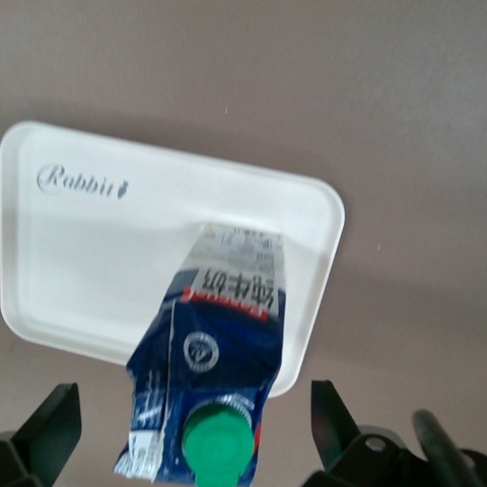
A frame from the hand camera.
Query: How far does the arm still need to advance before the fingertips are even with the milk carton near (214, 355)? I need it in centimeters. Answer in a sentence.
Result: The milk carton near (214, 355) lies ahead of the gripper tips, along the gripper axis, by 1.3 centimeters.
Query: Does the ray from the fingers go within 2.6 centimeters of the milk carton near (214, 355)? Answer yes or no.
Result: yes
